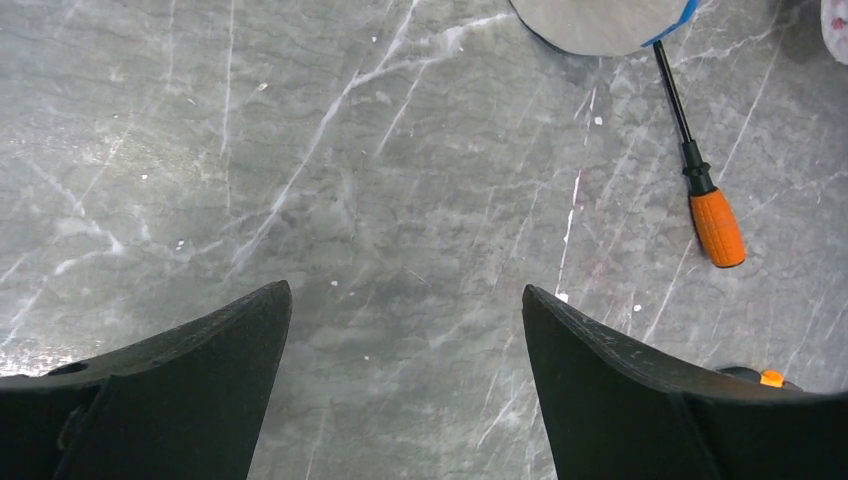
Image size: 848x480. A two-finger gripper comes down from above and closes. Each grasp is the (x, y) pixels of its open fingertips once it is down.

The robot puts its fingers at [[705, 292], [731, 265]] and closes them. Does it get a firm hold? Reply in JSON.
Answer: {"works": false, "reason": "misses"}

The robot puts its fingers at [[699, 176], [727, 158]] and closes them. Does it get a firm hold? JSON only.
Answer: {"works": false, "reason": "finger_hits_object"}

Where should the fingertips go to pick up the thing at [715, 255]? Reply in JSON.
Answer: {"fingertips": [[674, 214], [713, 171]]}

